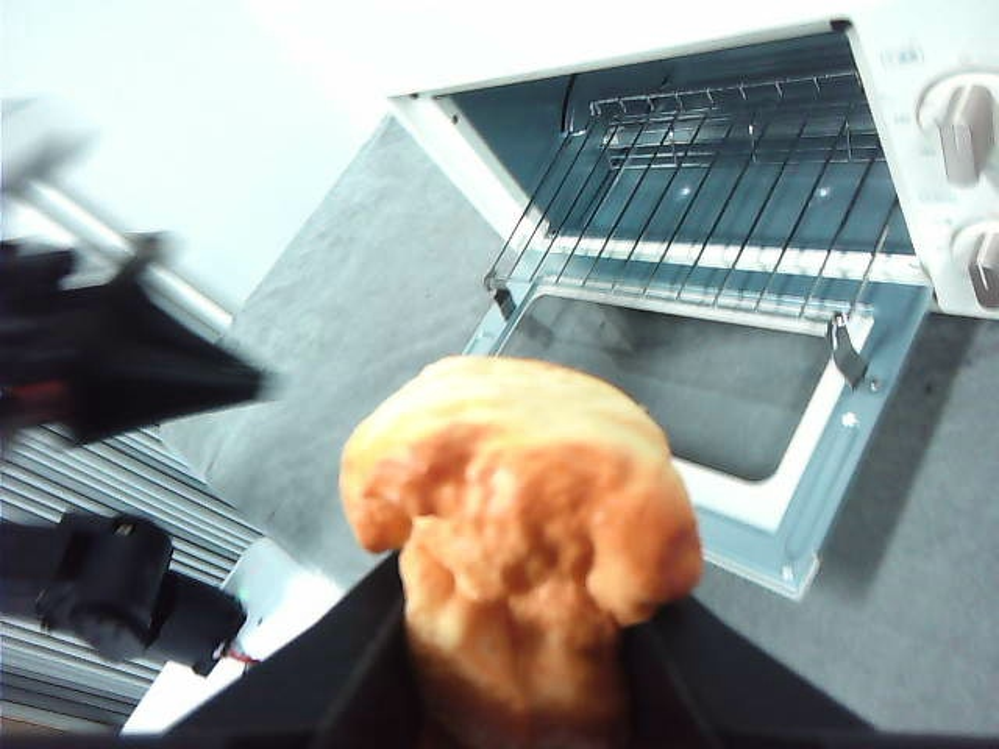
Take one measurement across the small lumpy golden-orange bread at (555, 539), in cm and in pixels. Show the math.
Physical size ≈ 3.7 cm
Endpoints: (404, 605), (682, 485)
Size in pixels = √((682 - 404)² + (605 - 485)²) = 303 px
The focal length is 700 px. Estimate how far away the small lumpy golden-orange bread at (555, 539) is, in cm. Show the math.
Distance = focal length × physical size / size in pixels = 700 × 3.7 / 303 = 8.5 cm
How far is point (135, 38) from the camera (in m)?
1.332
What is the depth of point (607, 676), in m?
0.085
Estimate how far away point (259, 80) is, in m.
1.490
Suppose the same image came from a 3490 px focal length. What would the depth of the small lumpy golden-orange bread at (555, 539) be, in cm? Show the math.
Distance = focal length × physical size / size in pixels = 3490 × 3.7 / 303 = 42.6 cm
